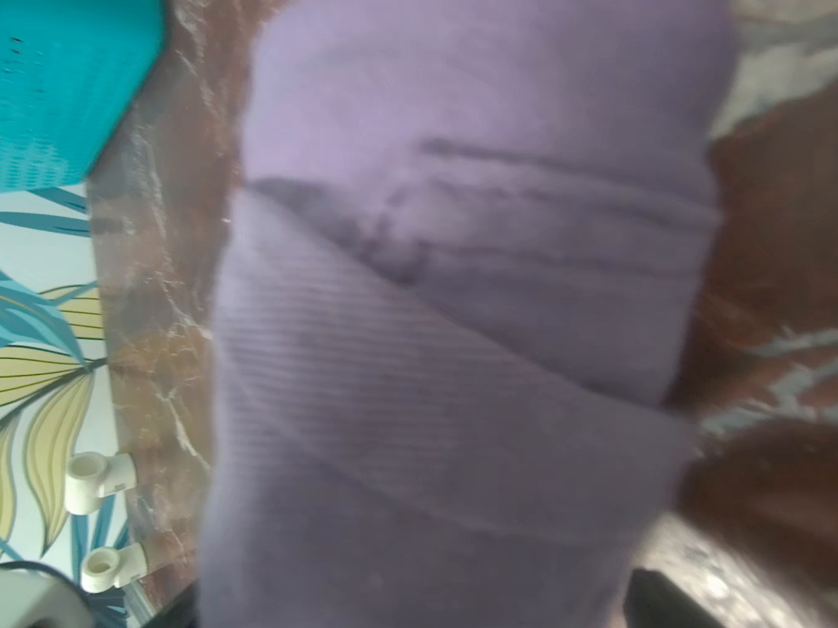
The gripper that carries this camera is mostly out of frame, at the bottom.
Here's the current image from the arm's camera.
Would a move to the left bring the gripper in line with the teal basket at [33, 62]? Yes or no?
Yes.

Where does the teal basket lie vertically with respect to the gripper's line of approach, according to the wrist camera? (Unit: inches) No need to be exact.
Up: 5 inches.

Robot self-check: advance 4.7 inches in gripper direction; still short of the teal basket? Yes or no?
Yes.

